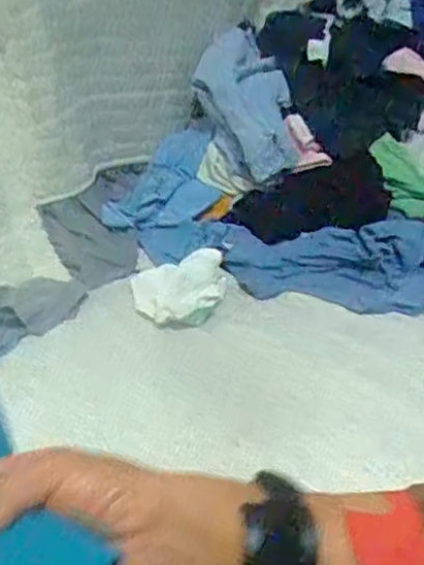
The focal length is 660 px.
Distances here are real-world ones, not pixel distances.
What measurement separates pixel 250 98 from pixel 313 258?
0.971 feet

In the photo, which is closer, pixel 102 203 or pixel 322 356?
pixel 322 356

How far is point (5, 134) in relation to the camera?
896 millimetres

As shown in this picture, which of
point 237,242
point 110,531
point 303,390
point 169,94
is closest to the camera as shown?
point 110,531

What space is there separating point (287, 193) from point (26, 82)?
0.409 m

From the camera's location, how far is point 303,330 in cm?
83.6

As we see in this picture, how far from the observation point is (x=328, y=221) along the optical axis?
103.8 centimetres

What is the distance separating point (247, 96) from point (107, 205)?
0.939 ft

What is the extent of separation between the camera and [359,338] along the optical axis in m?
0.827

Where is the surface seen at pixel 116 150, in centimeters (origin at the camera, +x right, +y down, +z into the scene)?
(-15.7, -21.3, 110.4)

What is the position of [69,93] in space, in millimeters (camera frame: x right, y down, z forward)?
(-211, -276, 1008)

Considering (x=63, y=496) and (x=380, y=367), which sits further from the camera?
(x=380, y=367)

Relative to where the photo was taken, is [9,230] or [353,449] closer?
[353,449]

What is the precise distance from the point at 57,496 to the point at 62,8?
32.30 inches

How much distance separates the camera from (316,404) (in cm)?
76.7

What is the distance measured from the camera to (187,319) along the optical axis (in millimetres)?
801

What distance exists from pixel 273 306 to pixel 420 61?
522 millimetres

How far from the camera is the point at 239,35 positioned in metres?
1.157

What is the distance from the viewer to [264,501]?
0.318 m

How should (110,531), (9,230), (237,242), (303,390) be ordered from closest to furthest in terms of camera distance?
(110,531), (303,390), (9,230), (237,242)

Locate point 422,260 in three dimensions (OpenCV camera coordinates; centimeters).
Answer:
(29.4, -2.9, 95.7)

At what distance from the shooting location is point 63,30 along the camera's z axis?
3.214 feet

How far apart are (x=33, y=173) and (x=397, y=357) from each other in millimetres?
535
